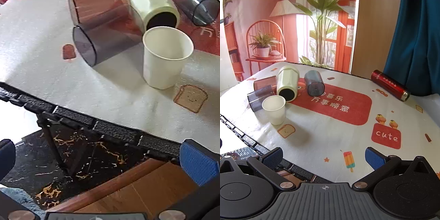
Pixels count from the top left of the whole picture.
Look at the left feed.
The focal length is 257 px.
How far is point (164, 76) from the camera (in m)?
0.327
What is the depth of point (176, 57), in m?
0.343
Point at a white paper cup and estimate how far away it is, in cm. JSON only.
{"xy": [166, 61], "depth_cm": 30.0}
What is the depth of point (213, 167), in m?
0.101
